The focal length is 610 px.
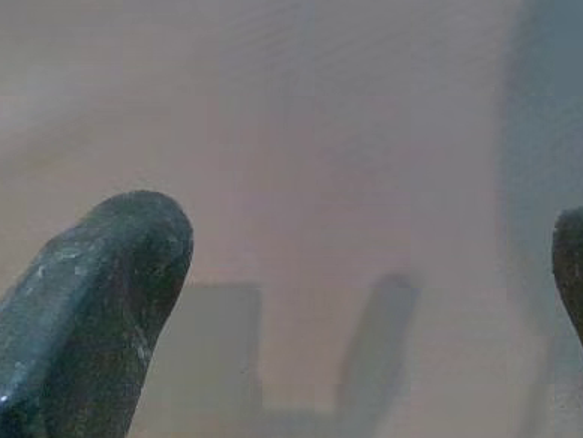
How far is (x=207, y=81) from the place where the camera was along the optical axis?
7.42 inches

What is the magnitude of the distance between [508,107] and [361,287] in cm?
7.9

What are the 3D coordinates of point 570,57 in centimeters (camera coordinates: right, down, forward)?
(7.0, -4.0, 14.5)

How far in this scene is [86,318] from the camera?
0.07 metres

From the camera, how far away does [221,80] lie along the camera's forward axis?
18.6 centimetres

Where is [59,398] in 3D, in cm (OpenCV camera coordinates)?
(-2.3, 1.8, 6.3)

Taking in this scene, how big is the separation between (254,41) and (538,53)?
7.9cm

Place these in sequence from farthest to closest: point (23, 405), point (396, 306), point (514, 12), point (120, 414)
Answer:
point (396, 306) > point (514, 12) > point (120, 414) > point (23, 405)

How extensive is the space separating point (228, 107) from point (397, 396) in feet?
0.39

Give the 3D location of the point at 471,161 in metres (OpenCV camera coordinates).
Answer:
(0.051, -0.016, 0.168)

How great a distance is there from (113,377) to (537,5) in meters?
0.13

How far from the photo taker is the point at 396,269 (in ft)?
0.64

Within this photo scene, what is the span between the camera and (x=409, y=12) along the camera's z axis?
0.15 meters

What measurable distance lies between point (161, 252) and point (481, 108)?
0.344 feet

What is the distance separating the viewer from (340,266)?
0.20 meters

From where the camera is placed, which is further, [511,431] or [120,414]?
[511,431]

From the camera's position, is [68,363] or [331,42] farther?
[331,42]

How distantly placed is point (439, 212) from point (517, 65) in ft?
0.16

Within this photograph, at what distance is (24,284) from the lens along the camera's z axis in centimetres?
7.2

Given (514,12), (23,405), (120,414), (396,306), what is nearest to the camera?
(23,405)

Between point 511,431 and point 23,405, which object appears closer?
point 23,405

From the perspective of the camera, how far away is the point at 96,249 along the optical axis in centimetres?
7.5

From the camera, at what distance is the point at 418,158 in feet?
0.57
